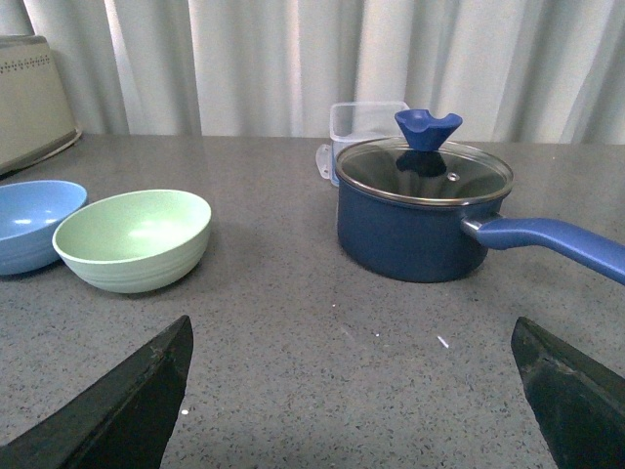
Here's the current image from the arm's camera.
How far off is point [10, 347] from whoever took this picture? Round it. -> 0.30 m
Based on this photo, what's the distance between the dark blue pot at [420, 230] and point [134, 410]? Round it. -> 0.29 m
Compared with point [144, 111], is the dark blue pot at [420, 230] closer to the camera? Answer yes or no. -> yes
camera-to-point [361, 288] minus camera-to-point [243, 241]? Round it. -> -0.07 m
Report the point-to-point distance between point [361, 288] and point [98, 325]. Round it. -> 0.23 m
